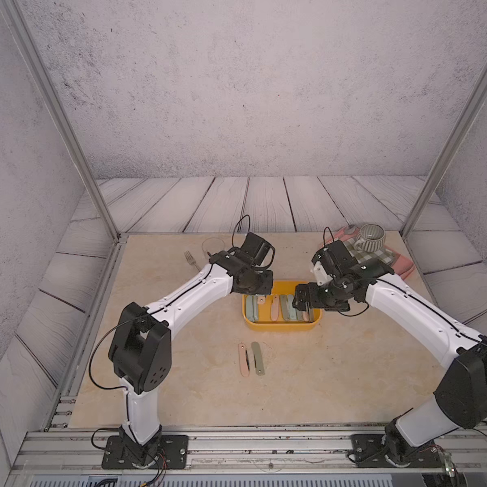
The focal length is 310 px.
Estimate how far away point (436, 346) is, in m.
0.47
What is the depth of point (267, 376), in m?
0.87
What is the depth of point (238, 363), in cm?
89.3
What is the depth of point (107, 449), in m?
0.75
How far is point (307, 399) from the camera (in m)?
0.83
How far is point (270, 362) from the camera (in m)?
0.90
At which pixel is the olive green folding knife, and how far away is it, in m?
(256, 351), 0.919 m
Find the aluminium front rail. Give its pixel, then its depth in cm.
(210, 451), 75.9 cm
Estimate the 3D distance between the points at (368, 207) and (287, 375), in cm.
71.3
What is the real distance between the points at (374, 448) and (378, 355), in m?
0.25
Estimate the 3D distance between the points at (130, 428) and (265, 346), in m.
0.44
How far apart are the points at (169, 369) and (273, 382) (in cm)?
42.1
